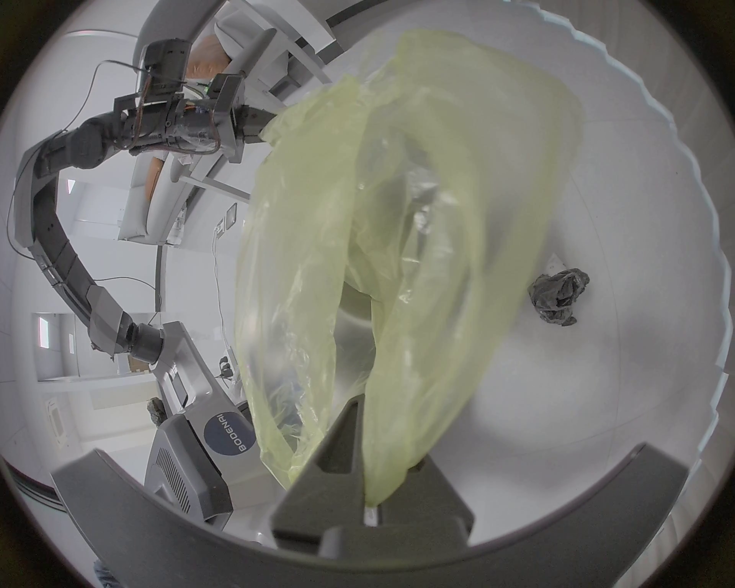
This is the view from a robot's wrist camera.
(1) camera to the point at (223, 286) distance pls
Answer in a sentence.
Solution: The point at (223, 286) appears at a camera distance of 987 mm.
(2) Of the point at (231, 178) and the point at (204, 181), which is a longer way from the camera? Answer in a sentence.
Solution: Of the point at (231, 178) and the point at (204, 181), the one sitting further away is the point at (231, 178).
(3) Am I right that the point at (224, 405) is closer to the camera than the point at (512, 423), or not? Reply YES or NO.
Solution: YES
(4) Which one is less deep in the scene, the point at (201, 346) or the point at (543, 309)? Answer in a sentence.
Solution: Between the point at (201, 346) and the point at (543, 309), the one more in the foreground is the point at (543, 309).
